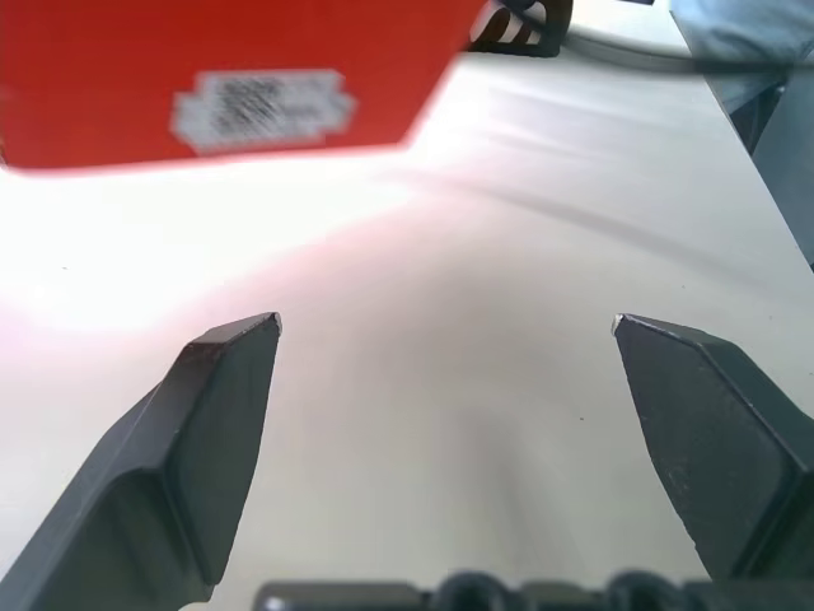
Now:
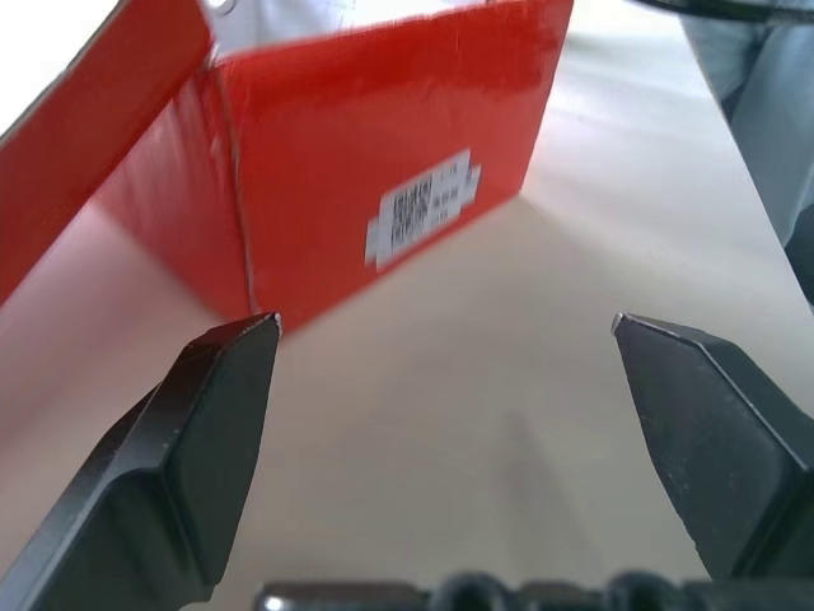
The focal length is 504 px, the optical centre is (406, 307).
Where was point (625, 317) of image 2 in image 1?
on the gripper
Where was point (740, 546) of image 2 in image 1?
on the gripper
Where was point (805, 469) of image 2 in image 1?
on the gripper
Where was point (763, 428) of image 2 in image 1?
on the gripper
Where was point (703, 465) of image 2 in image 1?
on the gripper
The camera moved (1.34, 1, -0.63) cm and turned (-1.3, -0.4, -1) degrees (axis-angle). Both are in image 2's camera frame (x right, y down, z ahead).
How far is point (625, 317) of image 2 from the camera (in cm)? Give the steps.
Same point in image 1: it moves with the camera, so can't triangulate
Depth ≈ 9.9 cm
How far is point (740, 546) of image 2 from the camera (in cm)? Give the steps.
Same point in image 1: it moves with the camera, so can't triangulate
Depth ≈ 6.7 cm
